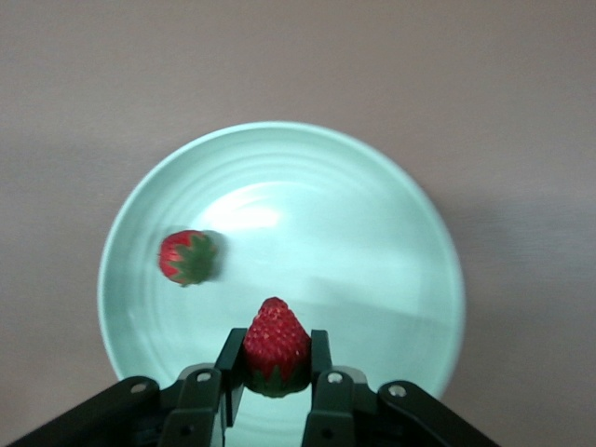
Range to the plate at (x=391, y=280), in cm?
Estimated at 20.7 centimetres.
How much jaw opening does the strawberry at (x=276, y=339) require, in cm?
Maybe 2.7 centimetres.
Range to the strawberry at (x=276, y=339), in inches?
Roughly 5.4 inches.
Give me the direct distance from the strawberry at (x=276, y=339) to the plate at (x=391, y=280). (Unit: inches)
Just about 3.7 inches.
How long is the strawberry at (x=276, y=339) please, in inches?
Best guess, 1.5 inches.
